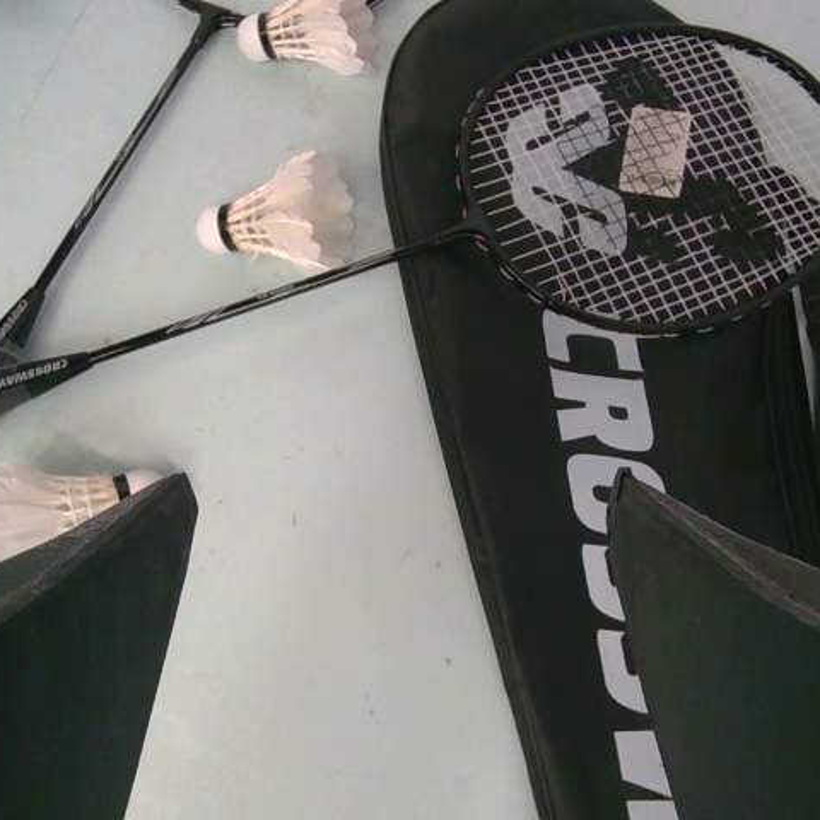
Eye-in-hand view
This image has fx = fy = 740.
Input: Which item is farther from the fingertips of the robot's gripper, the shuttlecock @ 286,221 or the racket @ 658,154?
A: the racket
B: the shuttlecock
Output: A
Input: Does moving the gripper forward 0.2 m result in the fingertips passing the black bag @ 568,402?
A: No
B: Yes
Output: B
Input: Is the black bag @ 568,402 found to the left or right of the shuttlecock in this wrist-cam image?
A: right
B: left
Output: A
